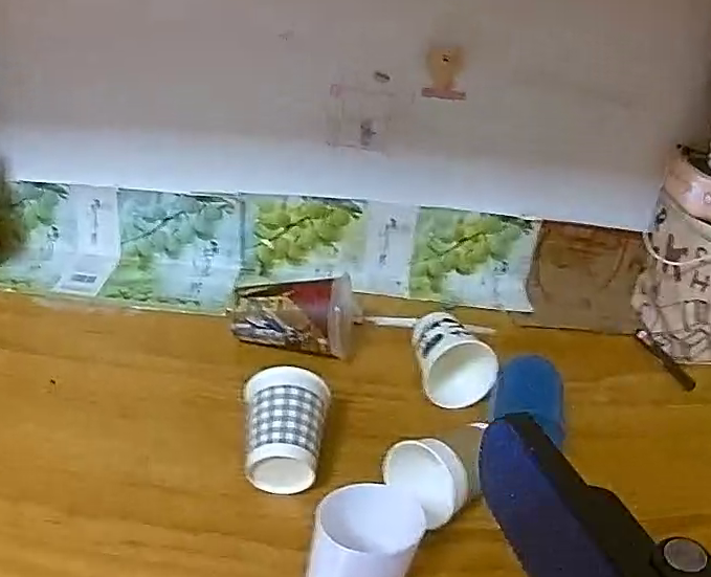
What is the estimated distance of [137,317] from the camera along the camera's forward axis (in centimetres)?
66.8

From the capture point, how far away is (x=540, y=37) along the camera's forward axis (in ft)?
2.165

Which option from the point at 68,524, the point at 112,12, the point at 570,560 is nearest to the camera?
the point at 570,560

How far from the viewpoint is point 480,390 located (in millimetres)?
610

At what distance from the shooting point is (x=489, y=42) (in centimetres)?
66.1

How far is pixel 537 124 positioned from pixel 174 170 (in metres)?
0.428

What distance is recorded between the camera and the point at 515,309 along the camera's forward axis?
77.7 cm

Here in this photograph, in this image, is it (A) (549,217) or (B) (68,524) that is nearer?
(B) (68,524)

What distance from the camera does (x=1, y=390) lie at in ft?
1.747

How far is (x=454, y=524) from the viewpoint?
48.4 centimetres

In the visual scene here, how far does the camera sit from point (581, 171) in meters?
0.739

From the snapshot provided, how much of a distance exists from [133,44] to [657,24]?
0.607m

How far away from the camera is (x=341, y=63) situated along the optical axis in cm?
66.9

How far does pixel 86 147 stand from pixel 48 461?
1.302ft

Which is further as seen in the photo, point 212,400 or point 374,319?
point 374,319

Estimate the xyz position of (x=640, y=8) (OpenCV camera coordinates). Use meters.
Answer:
(0.344, -0.302, 0.642)

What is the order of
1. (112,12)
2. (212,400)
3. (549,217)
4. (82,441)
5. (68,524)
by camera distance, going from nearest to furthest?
(68,524) → (82,441) → (212,400) → (112,12) → (549,217)

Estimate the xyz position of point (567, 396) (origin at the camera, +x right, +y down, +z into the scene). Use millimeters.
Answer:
(223, 112, 642)

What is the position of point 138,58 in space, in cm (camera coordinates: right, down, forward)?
(-23.4, -25.7, 65.5)

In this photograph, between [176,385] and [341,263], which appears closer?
[176,385]

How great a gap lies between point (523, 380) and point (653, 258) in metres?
0.305

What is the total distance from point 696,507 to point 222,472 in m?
0.430

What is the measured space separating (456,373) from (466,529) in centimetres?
16.6
